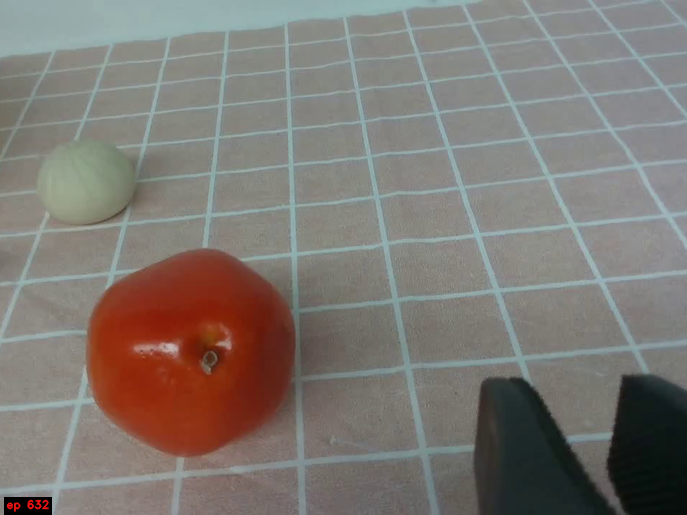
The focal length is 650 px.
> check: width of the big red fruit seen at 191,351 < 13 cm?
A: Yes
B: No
A
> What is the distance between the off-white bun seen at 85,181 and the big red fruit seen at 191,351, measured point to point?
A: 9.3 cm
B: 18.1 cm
B
